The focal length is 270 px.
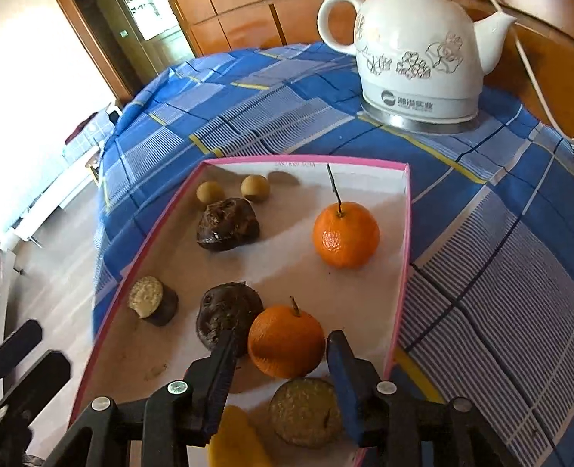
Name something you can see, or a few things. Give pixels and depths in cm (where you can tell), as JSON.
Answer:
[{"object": "pink-rimmed shallow box", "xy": [399, 292], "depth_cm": 12.3}, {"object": "white ceramic electric kettle", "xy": [411, 47]}, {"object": "stem", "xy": [337, 194]}, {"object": "brownish round fruit", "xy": [307, 411], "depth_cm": 9.7}, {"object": "cut brown fruit", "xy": [154, 300], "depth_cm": 16.3}]

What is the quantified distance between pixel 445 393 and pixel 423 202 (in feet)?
0.454

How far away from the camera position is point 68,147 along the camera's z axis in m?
1.436

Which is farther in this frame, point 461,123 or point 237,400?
point 461,123

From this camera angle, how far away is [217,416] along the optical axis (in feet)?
0.222

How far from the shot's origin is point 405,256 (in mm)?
131

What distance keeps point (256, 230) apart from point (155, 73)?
14.291 feet

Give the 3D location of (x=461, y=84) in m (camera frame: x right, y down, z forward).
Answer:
(0.168, -0.152, 0.187)

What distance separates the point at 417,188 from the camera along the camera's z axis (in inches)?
7.71

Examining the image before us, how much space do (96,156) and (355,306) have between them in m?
2.113

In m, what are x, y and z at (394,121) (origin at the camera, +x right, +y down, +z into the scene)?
(0.117, -0.125, 0.255)

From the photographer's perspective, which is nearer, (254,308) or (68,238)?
(254,308)

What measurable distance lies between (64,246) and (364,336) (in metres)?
2.047

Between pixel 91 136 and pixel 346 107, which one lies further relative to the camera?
pixel 91 136

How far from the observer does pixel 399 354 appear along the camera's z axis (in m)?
0.127

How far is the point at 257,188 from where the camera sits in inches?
8.47

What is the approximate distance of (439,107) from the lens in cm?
21.4

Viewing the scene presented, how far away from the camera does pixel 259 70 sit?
1.654 ft
